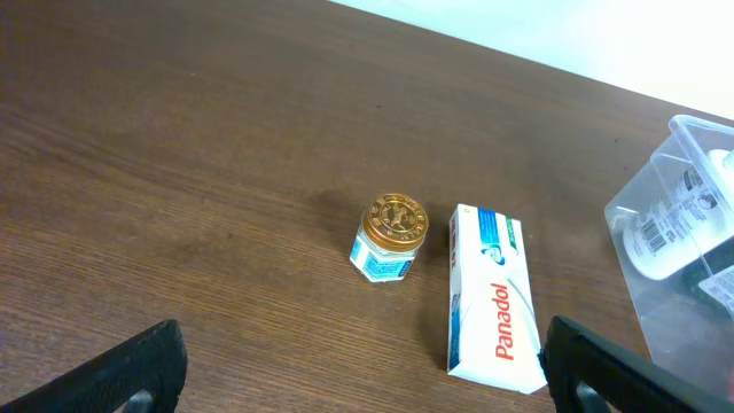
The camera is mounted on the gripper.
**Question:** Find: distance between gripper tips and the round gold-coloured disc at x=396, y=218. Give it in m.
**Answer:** 0.132

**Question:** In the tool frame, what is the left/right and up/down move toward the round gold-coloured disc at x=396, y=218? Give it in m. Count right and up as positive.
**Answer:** 0.017, -0.033

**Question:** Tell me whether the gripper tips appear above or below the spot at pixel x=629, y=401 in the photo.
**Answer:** above

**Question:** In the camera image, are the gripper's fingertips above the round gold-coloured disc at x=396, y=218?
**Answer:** no

